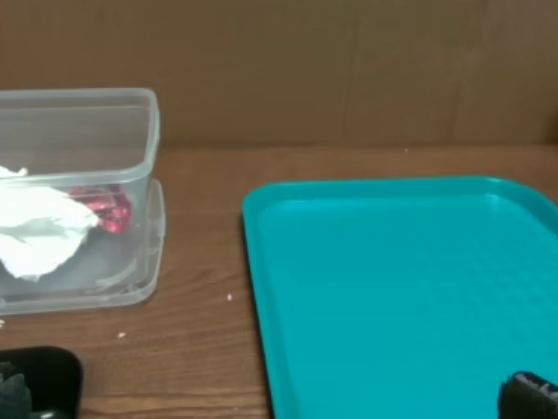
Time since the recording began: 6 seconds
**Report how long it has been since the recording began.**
6 seconds

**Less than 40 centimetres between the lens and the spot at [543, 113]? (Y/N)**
N.

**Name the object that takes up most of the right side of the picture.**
It is a teal tray with rounded corners.

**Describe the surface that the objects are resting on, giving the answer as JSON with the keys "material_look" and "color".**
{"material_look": "wood grain", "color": "brown"}

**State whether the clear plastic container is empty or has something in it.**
The clear plastic container has something in it.

